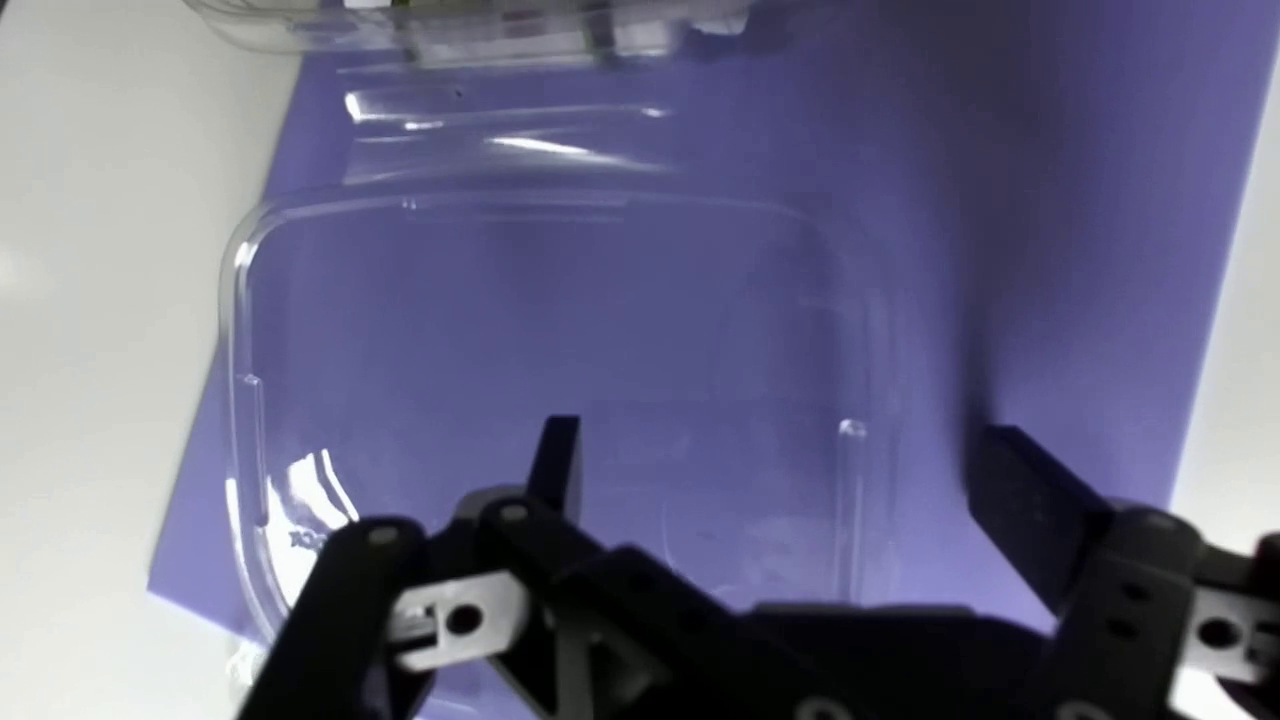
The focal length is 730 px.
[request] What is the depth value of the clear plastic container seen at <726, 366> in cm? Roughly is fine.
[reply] 19 centimeters.
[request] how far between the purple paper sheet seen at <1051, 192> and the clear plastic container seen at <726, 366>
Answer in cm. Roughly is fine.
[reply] 9 centimeters.
